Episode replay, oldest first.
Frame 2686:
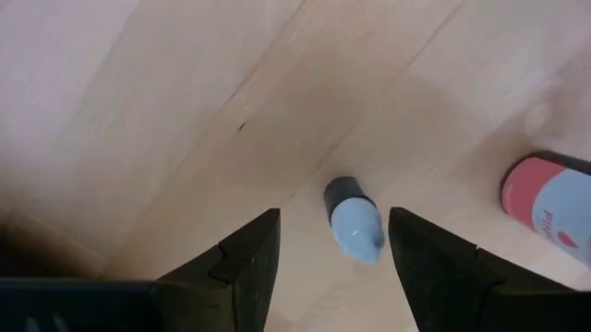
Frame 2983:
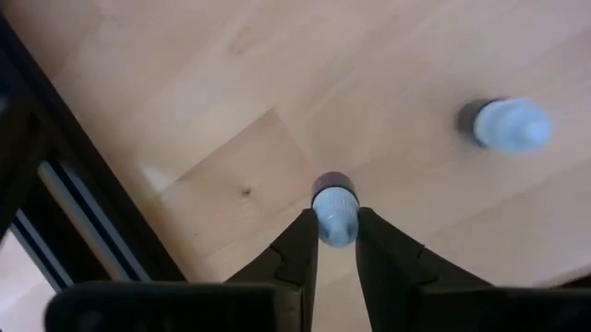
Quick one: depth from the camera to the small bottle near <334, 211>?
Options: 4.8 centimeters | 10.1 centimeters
10.1 centimeters

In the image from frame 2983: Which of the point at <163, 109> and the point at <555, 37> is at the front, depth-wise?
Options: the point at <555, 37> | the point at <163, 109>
the point at <555, 37>

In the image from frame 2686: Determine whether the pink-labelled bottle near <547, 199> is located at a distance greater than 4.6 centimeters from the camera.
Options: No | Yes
Yes

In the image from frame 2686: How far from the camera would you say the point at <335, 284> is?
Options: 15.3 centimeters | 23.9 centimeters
15.3 centimeters

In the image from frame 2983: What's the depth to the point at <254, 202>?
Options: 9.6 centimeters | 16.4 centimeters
16.4 centimeters

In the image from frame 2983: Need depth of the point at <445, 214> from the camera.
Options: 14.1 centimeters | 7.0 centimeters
14.1 centimeters

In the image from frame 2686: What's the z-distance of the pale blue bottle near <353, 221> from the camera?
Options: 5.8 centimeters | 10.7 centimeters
10.7 centimeters

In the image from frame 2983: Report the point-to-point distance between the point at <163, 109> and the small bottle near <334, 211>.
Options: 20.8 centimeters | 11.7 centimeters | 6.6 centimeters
11.7 centimeters

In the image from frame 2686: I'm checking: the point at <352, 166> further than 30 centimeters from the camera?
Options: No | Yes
No

